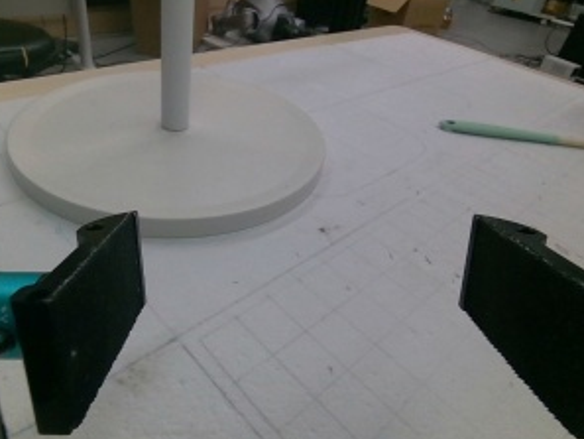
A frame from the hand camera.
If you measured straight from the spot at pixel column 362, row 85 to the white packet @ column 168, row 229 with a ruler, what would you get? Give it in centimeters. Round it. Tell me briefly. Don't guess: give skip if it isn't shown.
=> skip
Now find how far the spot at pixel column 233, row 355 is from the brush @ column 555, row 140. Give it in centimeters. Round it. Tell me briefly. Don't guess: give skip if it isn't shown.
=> The distance is about 39 centimeters.
